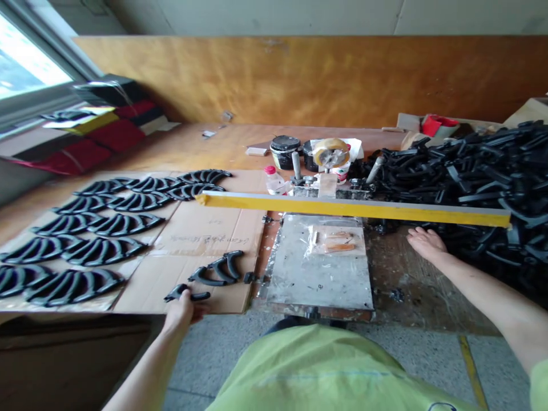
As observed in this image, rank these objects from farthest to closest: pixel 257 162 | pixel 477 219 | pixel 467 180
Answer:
pixel 257 162, pixel 467 180, pixel 477 219

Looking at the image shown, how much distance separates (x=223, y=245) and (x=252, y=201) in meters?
0.503

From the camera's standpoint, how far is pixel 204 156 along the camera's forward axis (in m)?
1.037

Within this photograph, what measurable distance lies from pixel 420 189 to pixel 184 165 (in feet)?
3.427

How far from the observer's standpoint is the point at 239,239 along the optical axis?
61.5 cm

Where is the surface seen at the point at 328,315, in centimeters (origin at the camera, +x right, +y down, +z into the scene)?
(13.7, 36.9, 43.1)

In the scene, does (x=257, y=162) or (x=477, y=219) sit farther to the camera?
(x=257, y=162)

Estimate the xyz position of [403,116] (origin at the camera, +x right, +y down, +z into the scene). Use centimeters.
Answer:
(58.4, -54.1, 70.7)

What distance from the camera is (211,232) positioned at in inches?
25.96

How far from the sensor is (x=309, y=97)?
0.963 metres

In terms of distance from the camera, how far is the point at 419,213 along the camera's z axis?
12.2cm

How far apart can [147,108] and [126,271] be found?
1.199 meters

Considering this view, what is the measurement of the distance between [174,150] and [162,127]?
0.370m

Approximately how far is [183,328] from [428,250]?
59.5 centimetres

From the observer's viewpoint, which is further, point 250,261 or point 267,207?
point 250,261

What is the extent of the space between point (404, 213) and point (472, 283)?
0.335m

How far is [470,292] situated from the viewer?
10.05 inches

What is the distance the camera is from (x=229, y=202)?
165 mm

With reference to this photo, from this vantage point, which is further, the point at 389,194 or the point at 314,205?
the point at 389,194

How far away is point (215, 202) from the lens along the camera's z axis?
6.62 inches

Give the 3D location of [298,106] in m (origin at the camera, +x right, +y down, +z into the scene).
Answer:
(0.146, -0.770, 1.028)

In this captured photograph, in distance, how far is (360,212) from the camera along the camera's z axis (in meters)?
0.133

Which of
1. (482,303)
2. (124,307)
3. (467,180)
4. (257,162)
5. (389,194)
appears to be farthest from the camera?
(257,162)
